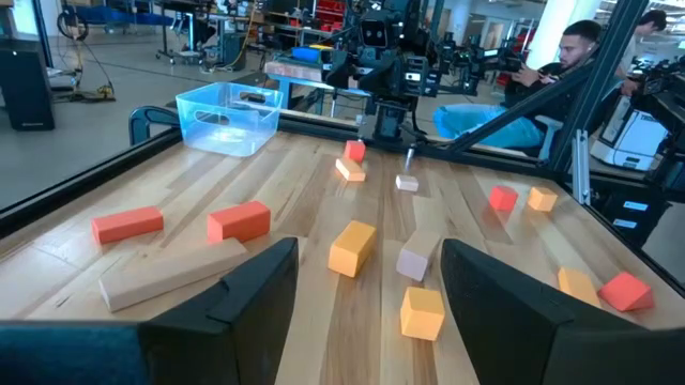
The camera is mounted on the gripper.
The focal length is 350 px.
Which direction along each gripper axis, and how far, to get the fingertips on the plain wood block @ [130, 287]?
Move 18.6 cm to the left, 11.1 cm down and 14.2 cm forward.
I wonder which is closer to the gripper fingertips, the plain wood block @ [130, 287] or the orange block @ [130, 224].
That would be the plain wood block.
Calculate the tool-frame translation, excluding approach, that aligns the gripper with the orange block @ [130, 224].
In the end effector's frame, pointing the fingers straight at the orange block @ [130, 224] calls for a shift of 23.2 cm to the left and 9.3 cm down.
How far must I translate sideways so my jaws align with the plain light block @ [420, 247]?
6.9 cm to the right, roughly.
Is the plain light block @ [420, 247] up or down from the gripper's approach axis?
The gripper should go down.
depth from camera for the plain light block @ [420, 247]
I'd say 36.9 cm.
